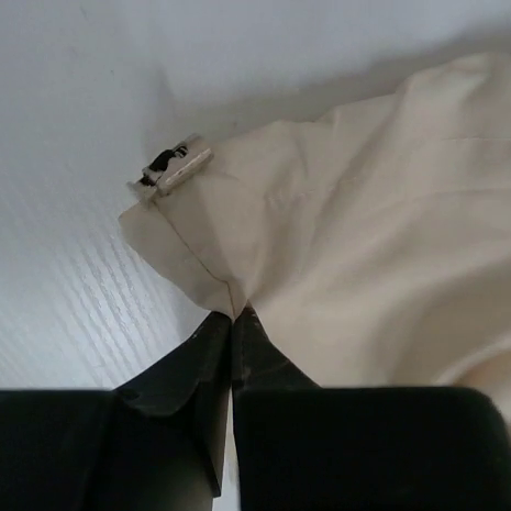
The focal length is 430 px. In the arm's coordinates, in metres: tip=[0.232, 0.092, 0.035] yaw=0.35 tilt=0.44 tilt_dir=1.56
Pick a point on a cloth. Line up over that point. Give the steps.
Cloth: pixel (412, 236)
Spot straight below the gripper: (236, 298)
Gap right in the picture: about 0.081 m
Gap up in the picture: about 0.008 m
Picture right, in the arm's axes = (cos(yaw), sin(yaw)) = (cos(0.35), sin(0.35)) = (0.939, 0.343)
Picture up, in the arm's axes = (-sin(yaw), cos(yaw)) = (-0.343, 0.939)
Move = gap right * picture right + gap up * picture up = 0.081 * (0.939, 0.343) + 0.008 * (-0.343, 0.939) = (0.073, 0.035) m
Target = tip + move = (0.232, 0.092) + (0.073, 0.035) = (0.305, 0.127) m
Length of the move = sqrt(0.073^2 + 0.035^2) = 0.081 m
Lined up already (within 0.02 m)? 0.081 >= 0.02, so no
